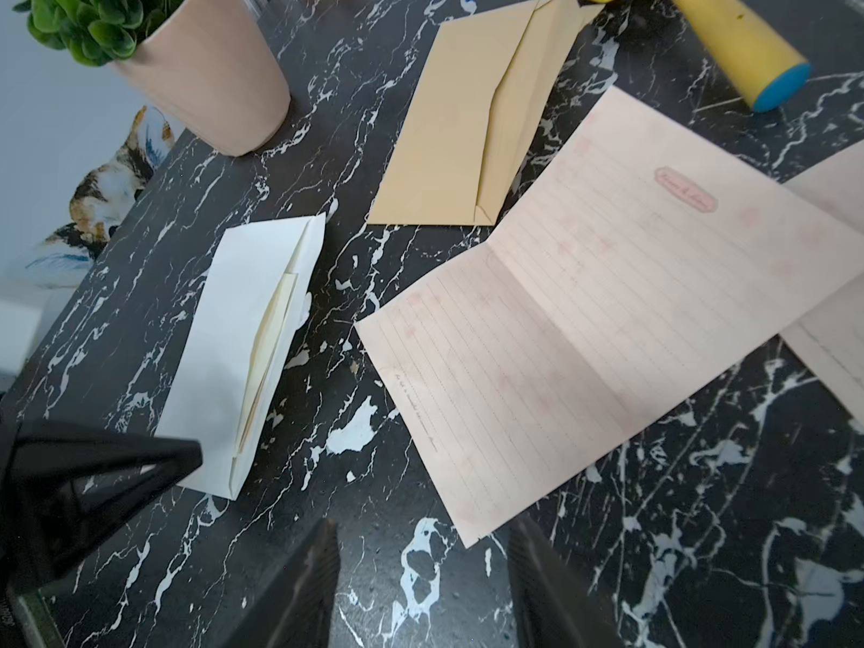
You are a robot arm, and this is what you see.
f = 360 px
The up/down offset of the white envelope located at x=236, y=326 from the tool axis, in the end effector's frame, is 47 millimeters down.
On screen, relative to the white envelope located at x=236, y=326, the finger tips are lower.
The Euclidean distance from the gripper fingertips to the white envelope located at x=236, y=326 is 266 millimeters.
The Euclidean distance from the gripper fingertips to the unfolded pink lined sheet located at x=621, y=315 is 150 millimeters.
